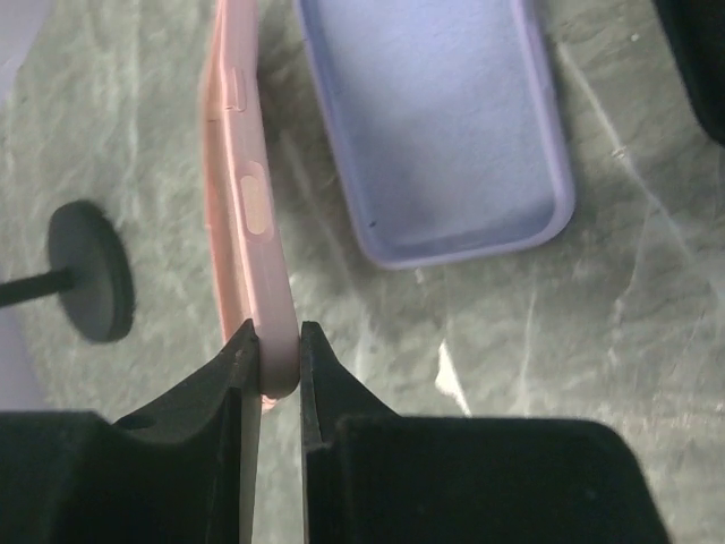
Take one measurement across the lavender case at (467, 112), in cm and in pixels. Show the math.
Real size ≈ 7.9 cm
Edge pixels: (331, 140), (554, 95)
Size in pixels = sqrt((554 - 331)^2 + (140 - 95)^2) = 227 px
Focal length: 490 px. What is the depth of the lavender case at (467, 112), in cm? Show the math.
Depth = focal length * real size / size in pixels = 490 * 7.9 / 227 = 17.1 cm
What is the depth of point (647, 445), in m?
0.147
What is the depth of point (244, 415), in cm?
9.7
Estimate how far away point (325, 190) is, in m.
0.208
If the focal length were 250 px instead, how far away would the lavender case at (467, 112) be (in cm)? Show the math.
Depth = focal length * real size / size in pixels = 250 * 7.9 / 227 = 8.7 cm
